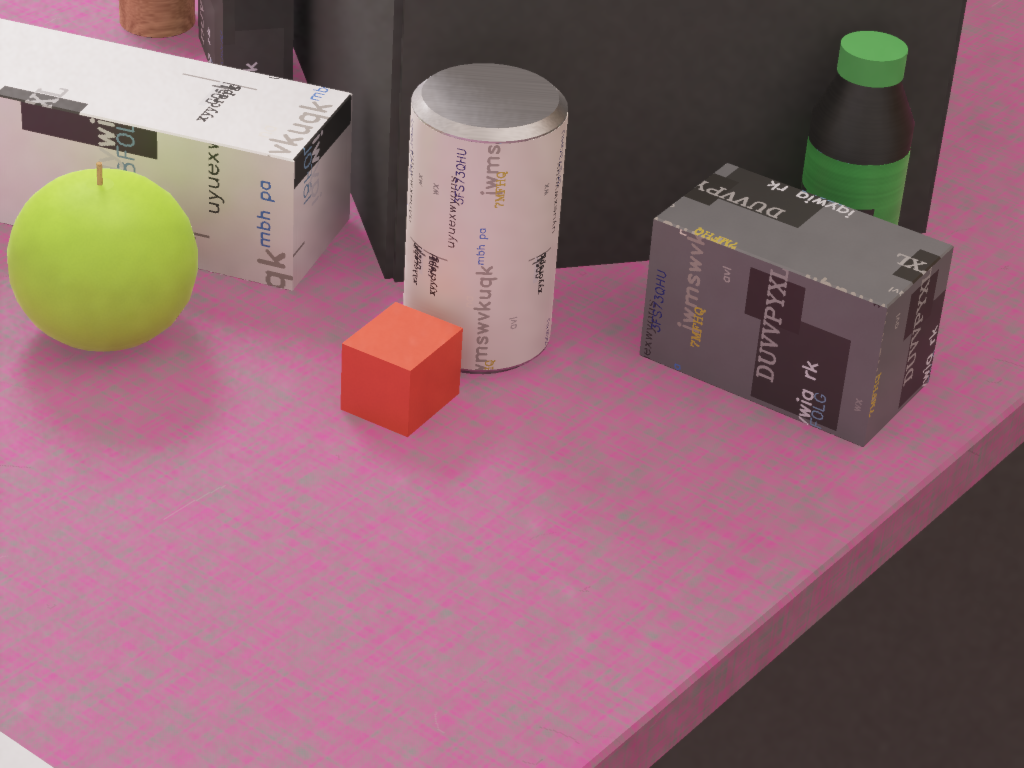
Let's figure out how wide the can at column 486, row 209 is. Answer: 6.4 cm
What's the minimum gripper opening that fits around the box at column 794, row 302? Answer: 9.3 cm
Need to know how long the box at column 794, row 302 is before moving on. Answer: 13.3 cm
